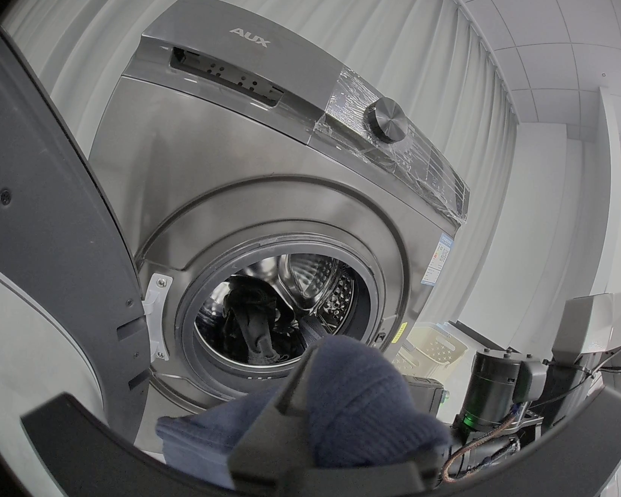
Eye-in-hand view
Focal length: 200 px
> What's the camera-distance offset of the spot at x=493, y=195 beyond the spot at x=156, y=288 in cm?
131.7 cm
> How far back from the lens is the control knob at x=386, y=120 in cm?
20.0 cm
> Which has the lower depth value, the spot at x=154, y=187 or the spot at x=441, y=137?
The spot at x=154, y=187
> Okay, the spot at x=251, y=340 versus the spot at x=469, y=252: which one's closer to the camera?
The spot at x=251, y=340
> How far into the scene is the spot at x=439, y=230, counting from the camera in cm?
32.9 cm
> How far would I have to move to get from the spot at x=251, y=340 to the control knob at x=386, y=120 in a straight line in cm?
47.4 cm
